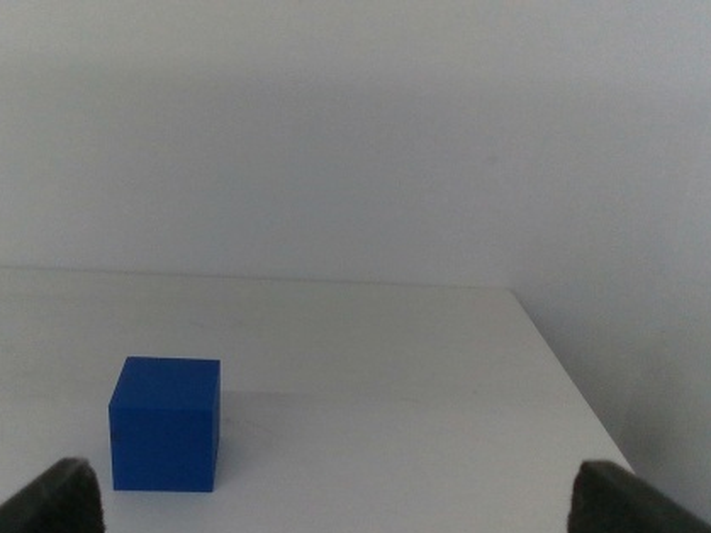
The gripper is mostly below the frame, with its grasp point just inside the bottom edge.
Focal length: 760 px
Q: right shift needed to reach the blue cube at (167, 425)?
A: no
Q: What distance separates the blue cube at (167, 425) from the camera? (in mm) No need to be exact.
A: 374 mm
